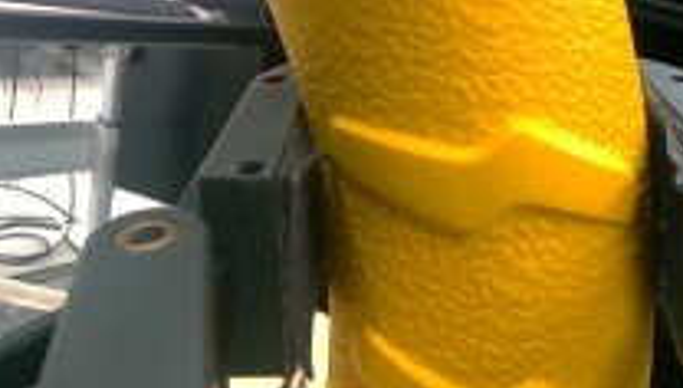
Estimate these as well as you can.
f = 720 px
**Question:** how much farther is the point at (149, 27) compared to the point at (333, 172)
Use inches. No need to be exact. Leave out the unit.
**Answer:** 46

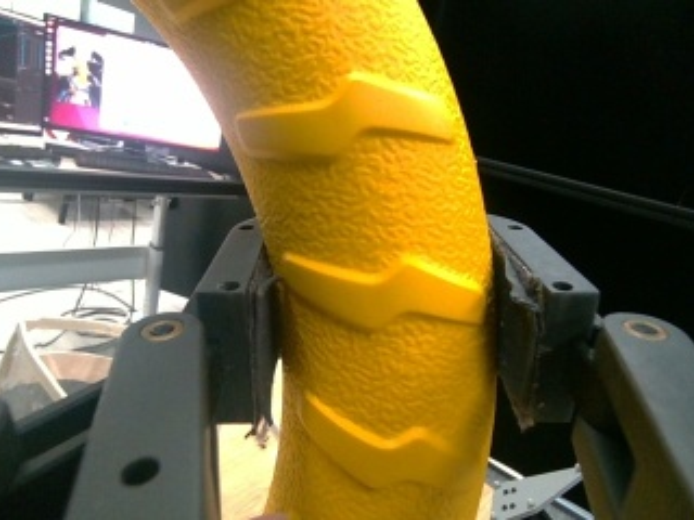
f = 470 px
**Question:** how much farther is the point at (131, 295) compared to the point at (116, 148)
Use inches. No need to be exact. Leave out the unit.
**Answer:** 22

